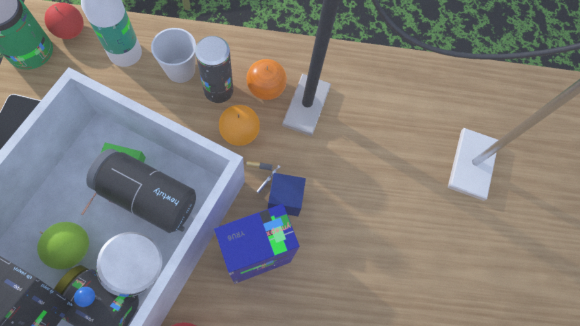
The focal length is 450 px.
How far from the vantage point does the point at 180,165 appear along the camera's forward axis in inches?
29.73

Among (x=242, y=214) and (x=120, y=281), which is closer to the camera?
(x=120, y=281)

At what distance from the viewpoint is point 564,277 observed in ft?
2.433

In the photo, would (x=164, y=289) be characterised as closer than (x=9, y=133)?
Yes

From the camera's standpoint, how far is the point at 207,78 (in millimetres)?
722

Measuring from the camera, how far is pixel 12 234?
697 millimetres

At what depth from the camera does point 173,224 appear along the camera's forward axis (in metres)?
0.641

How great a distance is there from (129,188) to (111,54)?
0.278 meters

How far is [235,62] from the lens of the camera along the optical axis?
0.834 metres

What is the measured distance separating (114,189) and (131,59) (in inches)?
10.94

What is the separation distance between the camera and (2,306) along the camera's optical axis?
499mm

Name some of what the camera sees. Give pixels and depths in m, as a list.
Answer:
- jar [141, 189]: 0.639 m
- battery [259, 165]: 0.758 m
- ball [84, 296]: 0.581 m

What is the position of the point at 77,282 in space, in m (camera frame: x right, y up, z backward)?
(-0.292, -0.165, -0.612)

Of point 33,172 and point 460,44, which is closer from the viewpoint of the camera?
point 33,172

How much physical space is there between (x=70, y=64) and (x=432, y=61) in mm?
677

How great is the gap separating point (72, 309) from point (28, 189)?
0.220 metres

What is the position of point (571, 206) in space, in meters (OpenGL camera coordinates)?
(0.497, -0.076, -0.786)

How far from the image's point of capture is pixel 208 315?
68.0 cm
